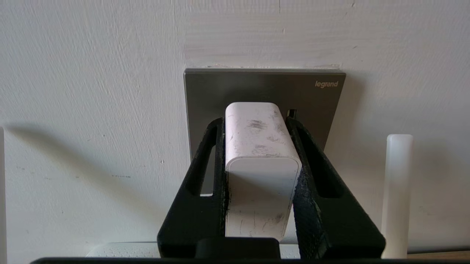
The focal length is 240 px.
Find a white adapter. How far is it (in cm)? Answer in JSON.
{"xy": [263, 165], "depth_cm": 9.0}
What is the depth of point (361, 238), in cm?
6.5
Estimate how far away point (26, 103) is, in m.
0.134
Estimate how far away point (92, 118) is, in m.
0.141
